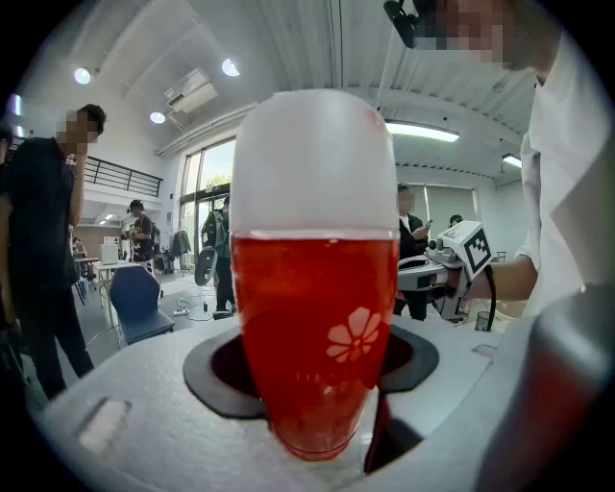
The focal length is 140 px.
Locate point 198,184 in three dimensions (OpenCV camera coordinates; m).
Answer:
(-3.687, -1.998, 3.932)

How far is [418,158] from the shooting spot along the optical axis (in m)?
2.610

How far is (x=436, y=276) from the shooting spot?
17.9 cm

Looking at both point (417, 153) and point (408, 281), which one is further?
point (417, 153)

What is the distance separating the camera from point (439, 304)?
0.194m

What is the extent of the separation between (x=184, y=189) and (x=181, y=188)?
14.6cm

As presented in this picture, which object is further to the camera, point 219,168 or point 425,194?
point 219,168

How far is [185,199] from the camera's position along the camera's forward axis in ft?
13.164

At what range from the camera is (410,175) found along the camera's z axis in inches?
114.06

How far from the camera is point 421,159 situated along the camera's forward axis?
262.0cm

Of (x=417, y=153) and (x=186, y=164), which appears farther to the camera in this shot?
(x=186, y=164)

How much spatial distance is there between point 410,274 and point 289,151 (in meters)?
0.229

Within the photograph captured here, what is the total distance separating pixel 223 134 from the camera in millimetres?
3524

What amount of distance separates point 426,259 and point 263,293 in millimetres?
276

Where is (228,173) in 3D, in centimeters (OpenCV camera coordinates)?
(-246.3, -214.5, 381.6)

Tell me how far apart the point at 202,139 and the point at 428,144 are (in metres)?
6.497

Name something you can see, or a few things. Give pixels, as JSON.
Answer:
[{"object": "red bottle", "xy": [314, 327]}]

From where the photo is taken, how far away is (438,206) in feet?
9.854
